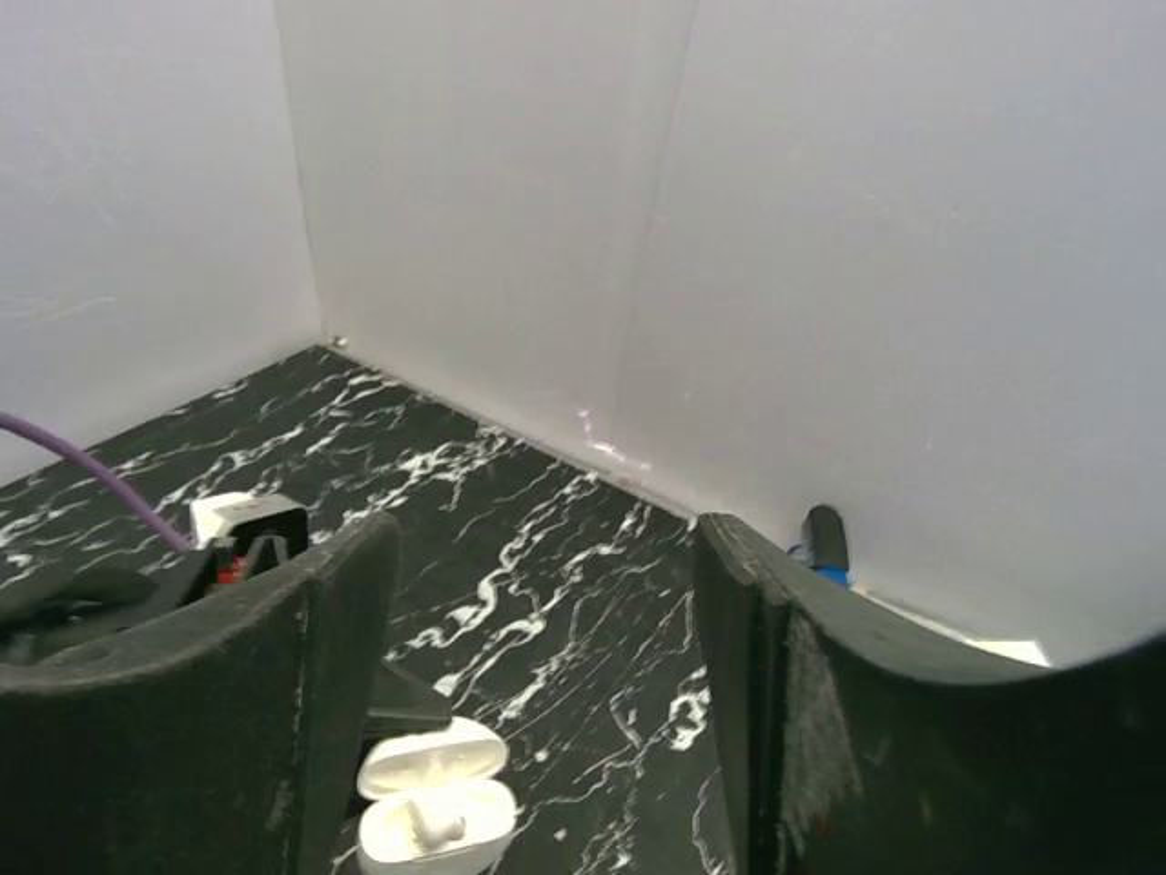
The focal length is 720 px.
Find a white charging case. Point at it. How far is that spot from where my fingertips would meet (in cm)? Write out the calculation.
Where the fingertips would meet: at (545, 525), depth ≈ 14.9 cm
White charging case: at (439, 819), depth ≈ 21.6 cm
Forward = object depth − fingertip depth = 21.6 − 14.9 = 6.7 cm
Right of the fingertips ≈ -3.6 cm
Down from the fingertips ≈ 9.7 cm
Distance = √(forward² + right² + down²) = √(6.7² + (-3.6)² + 9.7²) = 12.3 cm
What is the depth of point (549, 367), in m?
0.690
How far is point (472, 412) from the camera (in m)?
0.734
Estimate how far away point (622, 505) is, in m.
0.635
